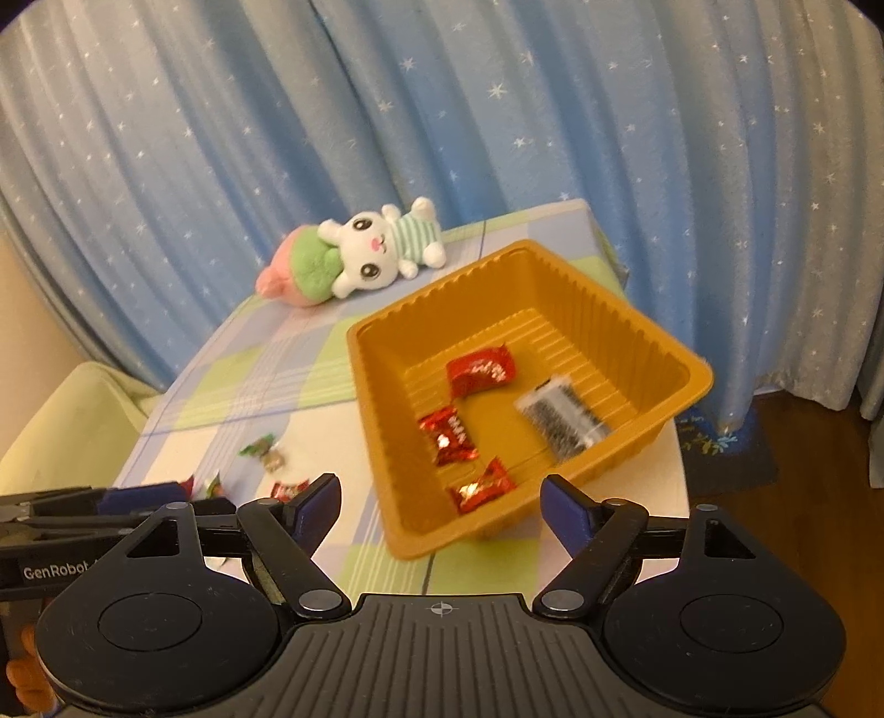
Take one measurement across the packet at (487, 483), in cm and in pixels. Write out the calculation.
Physical size ~ 4.2 cm
Edge pixels: (456, 505), (507, 471)
Size in pixels = sqrt((507 - 456)**2 + (505 - 471)**2) = 61 px
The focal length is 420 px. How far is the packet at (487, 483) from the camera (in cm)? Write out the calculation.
Distance from the camera = focal length * physical size / size in pixels = 420 * 4.2 / 61 = 28.9 cm
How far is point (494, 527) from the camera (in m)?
0.258
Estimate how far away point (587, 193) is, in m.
0.672
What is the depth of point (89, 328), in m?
1.169
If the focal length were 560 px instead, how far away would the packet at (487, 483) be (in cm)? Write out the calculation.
Distance from the camera = focal length * physical size / size in pixels = 560 * 4.2 / 61 = 38.6 cm
